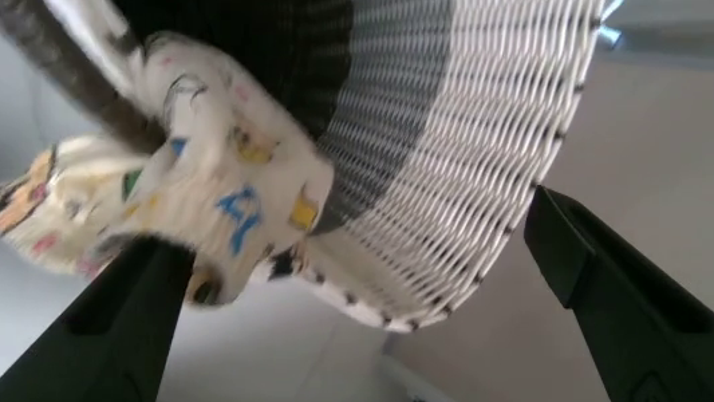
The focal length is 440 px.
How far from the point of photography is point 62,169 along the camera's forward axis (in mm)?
153

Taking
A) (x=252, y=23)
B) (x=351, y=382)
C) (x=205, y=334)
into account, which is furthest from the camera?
(x=351, y=382)

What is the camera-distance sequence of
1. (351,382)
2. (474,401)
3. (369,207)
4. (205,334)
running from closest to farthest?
(369,207) < (205,334) < (474,401) < (351,382)

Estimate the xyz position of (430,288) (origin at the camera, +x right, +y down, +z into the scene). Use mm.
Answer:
(58, 70, 349)

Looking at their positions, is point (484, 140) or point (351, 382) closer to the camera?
point (484, 140)

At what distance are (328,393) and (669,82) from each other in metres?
0.912

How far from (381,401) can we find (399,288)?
77.2 centimetres

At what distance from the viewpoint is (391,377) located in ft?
3.298

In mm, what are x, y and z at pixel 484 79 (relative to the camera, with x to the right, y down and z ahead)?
(112, -107, 395)

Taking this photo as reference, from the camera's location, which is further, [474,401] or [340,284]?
[474,401]

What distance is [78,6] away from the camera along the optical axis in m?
0.145

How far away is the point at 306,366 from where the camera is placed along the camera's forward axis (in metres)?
0.847

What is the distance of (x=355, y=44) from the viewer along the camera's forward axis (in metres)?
0.526

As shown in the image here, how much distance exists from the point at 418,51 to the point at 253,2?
240 millimetres

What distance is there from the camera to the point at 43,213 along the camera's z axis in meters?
0.152

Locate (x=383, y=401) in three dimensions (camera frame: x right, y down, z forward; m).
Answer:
(0.062, 0.474, 1.015)

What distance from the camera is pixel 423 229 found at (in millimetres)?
393

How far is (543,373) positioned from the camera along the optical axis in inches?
30.30

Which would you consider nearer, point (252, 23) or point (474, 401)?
point (252, 23)

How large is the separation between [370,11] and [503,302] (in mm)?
613

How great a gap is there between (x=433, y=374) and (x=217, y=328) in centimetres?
44.4

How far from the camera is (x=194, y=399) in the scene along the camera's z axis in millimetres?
716

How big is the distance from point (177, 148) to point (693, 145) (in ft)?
2.969
